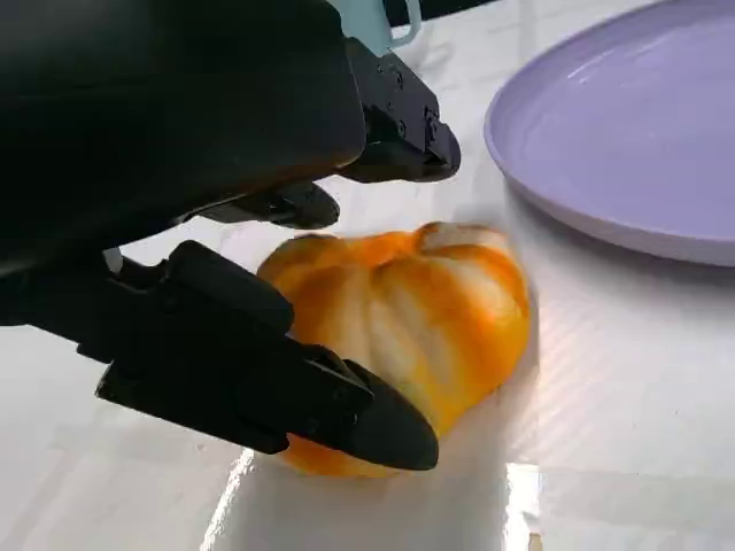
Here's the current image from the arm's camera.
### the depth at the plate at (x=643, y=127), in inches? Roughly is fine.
Somewhere near 8 in.

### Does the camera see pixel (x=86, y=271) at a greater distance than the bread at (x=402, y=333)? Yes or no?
No.

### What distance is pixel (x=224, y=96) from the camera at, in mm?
Somewhere near 64 mm.

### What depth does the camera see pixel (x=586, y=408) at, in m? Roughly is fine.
The camera is 0.13 m from pixel (x=586, y=408).

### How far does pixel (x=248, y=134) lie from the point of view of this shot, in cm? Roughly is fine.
The depth is 7 cm.

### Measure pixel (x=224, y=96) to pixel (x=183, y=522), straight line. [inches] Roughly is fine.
Looks like 6 in.

